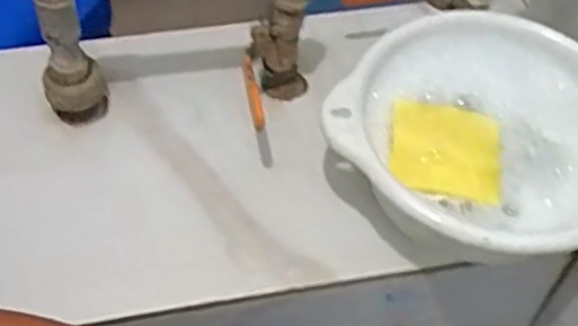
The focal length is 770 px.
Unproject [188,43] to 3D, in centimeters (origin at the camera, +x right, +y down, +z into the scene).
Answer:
(-8.8, -10.4, 67.3)

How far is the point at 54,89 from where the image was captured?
583 millimetres

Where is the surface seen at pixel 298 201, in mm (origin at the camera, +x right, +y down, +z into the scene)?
(7, 30, 598)

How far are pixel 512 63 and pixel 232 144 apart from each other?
221 millimetres

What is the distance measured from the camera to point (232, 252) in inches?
21.64

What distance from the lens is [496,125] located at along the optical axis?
570 mm

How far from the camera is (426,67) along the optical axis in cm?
58.5

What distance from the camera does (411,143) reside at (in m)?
0.54

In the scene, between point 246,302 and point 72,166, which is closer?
point 246,302

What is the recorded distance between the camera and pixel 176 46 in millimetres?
668

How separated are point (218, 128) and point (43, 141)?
14.0 cm

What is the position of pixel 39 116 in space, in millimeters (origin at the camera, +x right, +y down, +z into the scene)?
(-201, -37, 614)

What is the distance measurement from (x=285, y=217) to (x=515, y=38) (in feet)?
0.71

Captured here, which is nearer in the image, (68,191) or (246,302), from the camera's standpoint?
(246,302)

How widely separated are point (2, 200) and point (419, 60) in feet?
1.12

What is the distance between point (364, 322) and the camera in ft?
1.94

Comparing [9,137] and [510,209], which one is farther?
[9,137]

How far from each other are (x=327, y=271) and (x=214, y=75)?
0.20 meters

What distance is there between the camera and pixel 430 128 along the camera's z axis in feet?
1.81

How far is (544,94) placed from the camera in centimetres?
57.8

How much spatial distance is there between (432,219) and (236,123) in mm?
202
